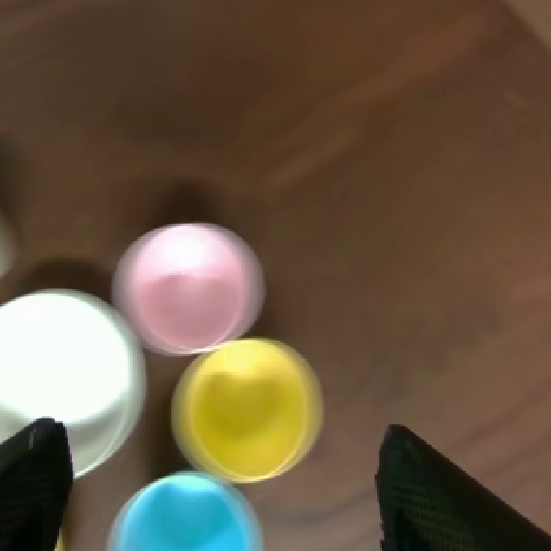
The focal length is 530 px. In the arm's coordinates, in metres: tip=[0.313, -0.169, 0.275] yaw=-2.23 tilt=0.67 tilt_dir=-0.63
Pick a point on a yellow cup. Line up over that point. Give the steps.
Yellow cup: pixel (247, 395)
Going straight down, the gripper lands at: (225, 417)
Offset right in the picture ≈ 0.015 m
Offset up in the picture ≈ 0.014 m
Picture right, in the arm's axes = (cos(yaw), sin(yaw)) = (cos(-2.23), sin(-2.23)) = (-0.612, -0.790)
Picture up, in the arm's axes = (-sin(yaw), cos(yaw)) = (0.790, -0.612)
Move = offset right × picture right + offset up × picture up = 0.015 × (-0.612, -0.790) + 0.014 × (0.790, -0.612) = (0.002, -0.020) m
New position = tip + move = (0.313, -0.169) + (0.002, -0.020) = (0.315, -0.189) m
Distance to move = √(0.002² + (-0.020)²) = 0.02010 m
Lined up before moving (within 0.02 m)? 0.02010 ≥ 0.02, so no
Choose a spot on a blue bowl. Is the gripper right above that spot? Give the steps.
Blue bowl: pixel (186, 520)
Going straight down, the gripper lands at: (225, 417)
Offset right in the picture ≈ -0.027 m
Offset up in the picture ≈ -0.069 m
Picture right, in the arm's axes = (cos(yaw), sin(yaw)) = (cos(-2.23), sin(-2.23)) = (-0.612, -0.790)
Picture up, in the arm's axes = (-sin(yaw), cos(yaw)) = (0.790, -0.612)
Move = offset right × picture right + offset up × picture up = -0.027 × (-0.612, -0.790) + (-0.069) × (0.790, -0.612) = (-0.038, 0.064) m
New position = tip + move = (0.313, -0.169) + (-0.038, 0.064) = (0.275, -0.105) m
Distance to move = √((-0.038)² + 0.064²) = 0.074 m
Lined up (within 0.02 m)? 0.074 ≥ 0.02, so no
